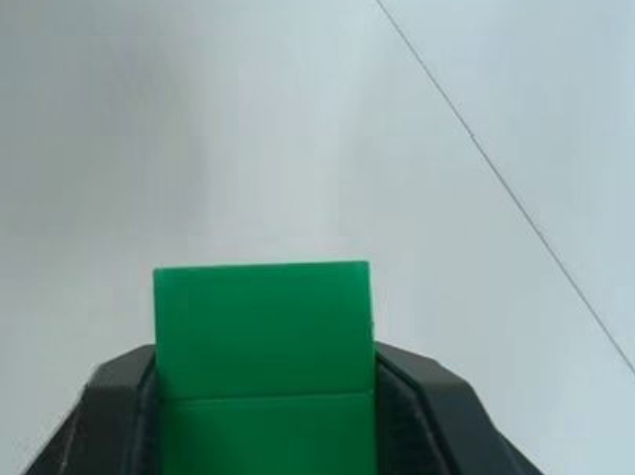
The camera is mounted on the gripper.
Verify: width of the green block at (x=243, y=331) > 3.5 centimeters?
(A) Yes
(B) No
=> B
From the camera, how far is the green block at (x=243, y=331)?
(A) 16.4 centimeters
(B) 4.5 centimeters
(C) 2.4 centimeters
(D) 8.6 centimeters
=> D
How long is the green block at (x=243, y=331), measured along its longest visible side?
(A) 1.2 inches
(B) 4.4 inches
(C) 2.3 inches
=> A
